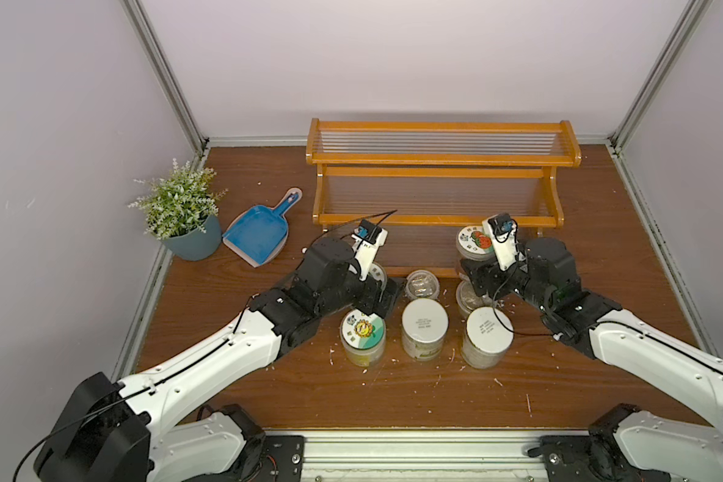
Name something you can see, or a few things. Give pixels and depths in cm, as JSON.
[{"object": "small clear tub red contents", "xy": [420, 283], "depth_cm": 89.4}, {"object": "teal plant pot", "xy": [200, 244], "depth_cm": 91.5}, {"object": "artificial green plant", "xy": [179, 202], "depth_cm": 89.0}, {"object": "wooden three-tier shelf", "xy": [413, 177], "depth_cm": 97.4}, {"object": "blue plastic dustpan", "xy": [257, 233], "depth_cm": 104.8}]
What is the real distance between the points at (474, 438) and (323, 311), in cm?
38.4
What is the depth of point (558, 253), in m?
0.647
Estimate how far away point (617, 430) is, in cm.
63.5
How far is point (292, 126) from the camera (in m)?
0.830
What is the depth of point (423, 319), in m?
0.807
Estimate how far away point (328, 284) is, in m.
0.634
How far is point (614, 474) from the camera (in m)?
0.664
